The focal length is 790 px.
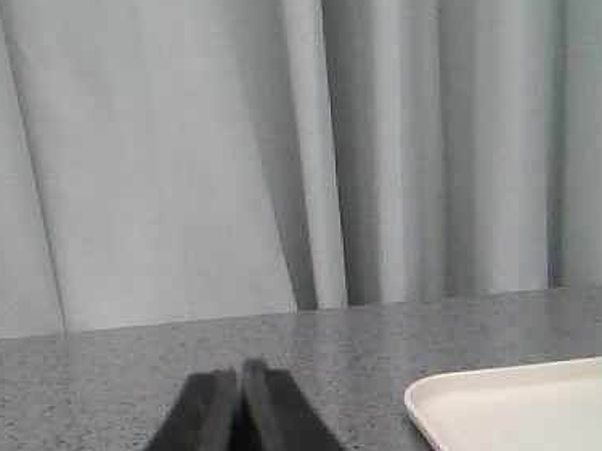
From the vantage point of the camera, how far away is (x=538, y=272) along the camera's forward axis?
0.695 m

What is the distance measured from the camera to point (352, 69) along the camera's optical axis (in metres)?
0.662

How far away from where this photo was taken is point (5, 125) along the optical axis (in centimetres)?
58.3

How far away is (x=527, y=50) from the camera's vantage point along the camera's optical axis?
64.8 cm

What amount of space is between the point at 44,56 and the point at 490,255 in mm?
403

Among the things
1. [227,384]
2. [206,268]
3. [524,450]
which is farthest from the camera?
[206,268]

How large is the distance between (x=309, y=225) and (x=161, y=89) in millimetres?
164

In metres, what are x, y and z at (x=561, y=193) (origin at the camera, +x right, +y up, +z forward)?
(0.227, 0.028, 0.716)

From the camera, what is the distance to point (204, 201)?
24.63 inches

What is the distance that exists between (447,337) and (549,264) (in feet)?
0.637

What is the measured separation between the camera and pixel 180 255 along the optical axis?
63.3cm

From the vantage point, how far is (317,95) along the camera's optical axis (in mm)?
629

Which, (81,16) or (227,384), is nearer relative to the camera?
(227,384)

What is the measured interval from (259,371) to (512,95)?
0.576 m

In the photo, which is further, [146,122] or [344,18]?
[344,18]

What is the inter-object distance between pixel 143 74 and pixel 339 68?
0.542 feet

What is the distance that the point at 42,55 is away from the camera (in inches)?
23.74

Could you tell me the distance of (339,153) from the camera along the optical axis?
67.5cm

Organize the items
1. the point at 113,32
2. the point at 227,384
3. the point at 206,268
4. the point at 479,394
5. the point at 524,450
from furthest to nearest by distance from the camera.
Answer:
the point at 206,268
the point at 113,32
the point at 479,394
the point at 524,450
the point at 227,384

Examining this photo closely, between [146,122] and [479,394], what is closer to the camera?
[479,394]

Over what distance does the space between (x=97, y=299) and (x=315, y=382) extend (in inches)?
8.87

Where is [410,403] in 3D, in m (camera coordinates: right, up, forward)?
(0.057, -0.094, 0.420)

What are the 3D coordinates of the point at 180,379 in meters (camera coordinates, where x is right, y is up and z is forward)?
(-0.079, -0.101, 0.510)
